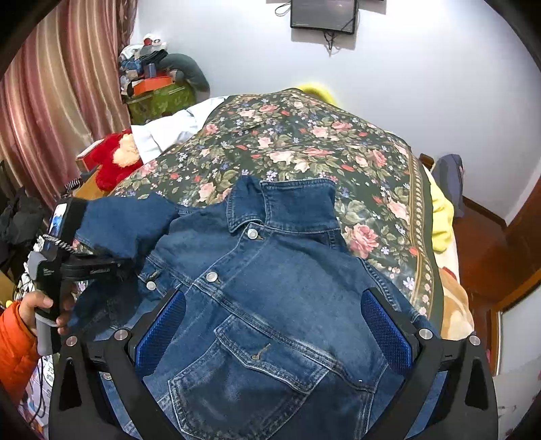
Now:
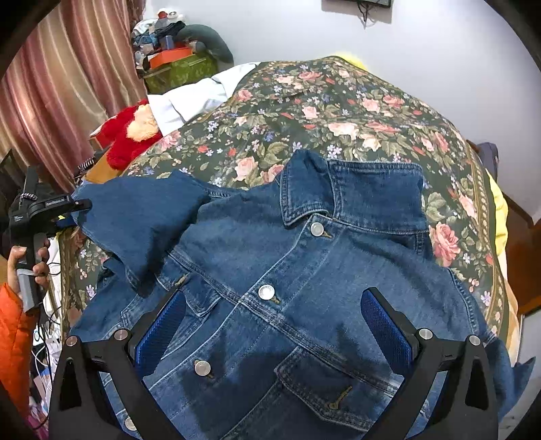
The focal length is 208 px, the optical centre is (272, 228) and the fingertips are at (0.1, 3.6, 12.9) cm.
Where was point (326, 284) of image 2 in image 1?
[255, 271]
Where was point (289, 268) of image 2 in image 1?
[229, 261]
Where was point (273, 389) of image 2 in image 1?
[213, 345]
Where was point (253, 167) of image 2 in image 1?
[212, 190]
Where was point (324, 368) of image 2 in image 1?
[250, 330]
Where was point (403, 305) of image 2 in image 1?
[319, 288]
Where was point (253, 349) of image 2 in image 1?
[200, 316]
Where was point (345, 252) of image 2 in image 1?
[272, 249]
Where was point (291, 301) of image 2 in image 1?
[228, 282]
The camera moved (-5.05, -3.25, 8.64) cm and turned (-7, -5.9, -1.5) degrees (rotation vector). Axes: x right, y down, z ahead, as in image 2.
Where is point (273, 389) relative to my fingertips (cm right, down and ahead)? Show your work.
Match in image 1: (213, 345)
Lens distortion: too large to triangulate
Depth by eye ≈ 14.3 cm
Right of the camera ≈ 0.0 cm
Down from the camera ≈ 14.1 cm
From the fingertips = (right, down, depth) - fingertips = (0.0, 14.1, 14.3) - (0.1, 3.6, 12.9) = (-0.1, 10.5, 1.4) cm
Between the fingers? no
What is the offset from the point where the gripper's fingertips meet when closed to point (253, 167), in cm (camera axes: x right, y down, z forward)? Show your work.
Match in image 1: (212, 190)
Lens distortion: too large to triangulate
Depth by eye ≈ 34.3 cm
Right of the camera ≈ -3.3 cm
Down from the camera ≈ -10.5 cm
From the fingertips = (right, down, depth) - fingertips = (-3.3, -10.5, 34.3) - (0.1, 3.6, 12.9) = (-3.4, -14.1, 21.4) cm
Between the fingers? no
